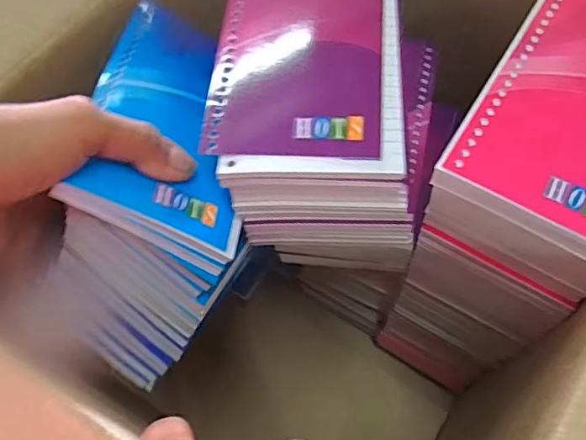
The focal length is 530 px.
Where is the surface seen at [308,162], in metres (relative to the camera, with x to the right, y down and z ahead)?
(0.007, -0.025, 0.232)

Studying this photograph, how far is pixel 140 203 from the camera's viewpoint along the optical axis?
0.235 meters

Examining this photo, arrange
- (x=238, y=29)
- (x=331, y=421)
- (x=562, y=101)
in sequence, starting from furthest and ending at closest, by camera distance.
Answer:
(x=331, y=421), (x=238, y=29), (x=562, y=101)

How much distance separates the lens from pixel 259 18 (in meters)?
0.276

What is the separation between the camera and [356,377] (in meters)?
0.444

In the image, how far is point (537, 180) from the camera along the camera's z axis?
0.217 meters

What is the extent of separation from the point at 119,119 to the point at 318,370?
0.304 m

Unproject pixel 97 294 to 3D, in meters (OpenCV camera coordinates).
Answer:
(-0.100, 0.038, 0.273)

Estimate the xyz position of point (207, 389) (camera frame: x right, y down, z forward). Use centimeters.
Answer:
(-7.5, 14.9, 46.2)

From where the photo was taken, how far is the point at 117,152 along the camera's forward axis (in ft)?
0.735

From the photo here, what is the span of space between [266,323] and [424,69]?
0.264 metres

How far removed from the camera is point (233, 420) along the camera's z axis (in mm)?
454

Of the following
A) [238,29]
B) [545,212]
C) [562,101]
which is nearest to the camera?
[545,212]

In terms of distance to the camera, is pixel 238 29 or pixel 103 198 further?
pixel 238 29

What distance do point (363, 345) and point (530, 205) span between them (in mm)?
271

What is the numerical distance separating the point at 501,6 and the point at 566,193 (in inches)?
5.49

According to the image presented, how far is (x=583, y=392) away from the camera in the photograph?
178 millimetres

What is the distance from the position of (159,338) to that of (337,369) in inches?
8.40

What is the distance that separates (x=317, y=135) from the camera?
0.235 m

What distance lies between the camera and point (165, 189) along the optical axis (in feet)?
0.799

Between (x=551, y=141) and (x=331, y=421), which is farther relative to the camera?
(x=331, y=421)

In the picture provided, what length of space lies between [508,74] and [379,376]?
0.284 metres

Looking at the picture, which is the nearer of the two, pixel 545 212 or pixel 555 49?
pixel 545 212
